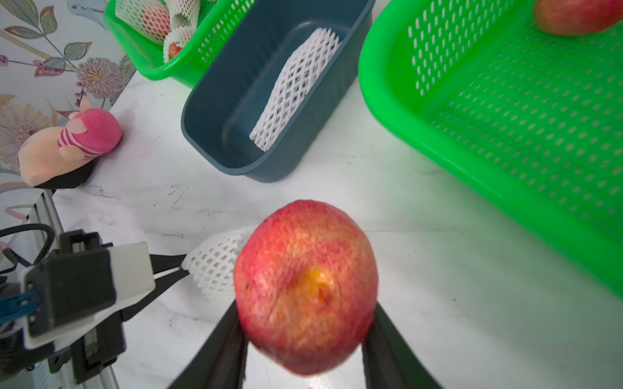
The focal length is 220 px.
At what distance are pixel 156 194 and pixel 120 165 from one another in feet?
0.480

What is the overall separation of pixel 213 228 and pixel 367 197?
0.197m

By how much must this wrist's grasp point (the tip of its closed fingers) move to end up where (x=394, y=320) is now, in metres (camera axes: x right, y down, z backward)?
(0.073, 0.052, -0.084)

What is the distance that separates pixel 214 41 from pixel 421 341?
1.175 ft

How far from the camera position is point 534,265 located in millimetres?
157

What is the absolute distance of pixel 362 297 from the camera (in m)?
0.074

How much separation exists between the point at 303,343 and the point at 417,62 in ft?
0.663

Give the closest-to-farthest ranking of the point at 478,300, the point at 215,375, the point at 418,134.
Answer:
the point at 215,375, the point at 418,134, the point at 478,300

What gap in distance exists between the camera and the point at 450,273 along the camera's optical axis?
6.85 inches

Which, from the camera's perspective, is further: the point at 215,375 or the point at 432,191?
the point at 432,191

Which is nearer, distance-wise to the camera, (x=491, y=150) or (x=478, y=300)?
(x=478, y=300)

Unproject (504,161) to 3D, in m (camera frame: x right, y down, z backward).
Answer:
(0.163, -0.019, -0.178)

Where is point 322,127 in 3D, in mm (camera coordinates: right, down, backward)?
(22, -67, -262)

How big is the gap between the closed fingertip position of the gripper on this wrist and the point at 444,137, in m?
0.106

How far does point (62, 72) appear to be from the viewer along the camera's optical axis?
1.573 feet

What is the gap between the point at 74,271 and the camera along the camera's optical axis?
0.385 ft

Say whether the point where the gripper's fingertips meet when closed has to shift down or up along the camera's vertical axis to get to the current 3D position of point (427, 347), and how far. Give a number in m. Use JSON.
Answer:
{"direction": "down", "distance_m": 0.063}

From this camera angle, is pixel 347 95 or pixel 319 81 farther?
pixel 347 95

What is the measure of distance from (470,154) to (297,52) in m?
0.202

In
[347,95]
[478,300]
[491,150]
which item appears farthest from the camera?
[347,95]

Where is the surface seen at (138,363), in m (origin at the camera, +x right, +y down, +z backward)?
(-0.203, 0.202, -0.266)

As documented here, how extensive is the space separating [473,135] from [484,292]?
0.121 meters

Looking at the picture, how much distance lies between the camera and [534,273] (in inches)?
6.12

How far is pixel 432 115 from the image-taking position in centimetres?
21.2

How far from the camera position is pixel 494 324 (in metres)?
0.156

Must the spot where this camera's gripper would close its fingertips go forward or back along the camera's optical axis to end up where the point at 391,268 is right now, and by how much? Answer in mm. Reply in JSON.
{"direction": "forward", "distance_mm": 96}

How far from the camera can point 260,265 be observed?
0.075m
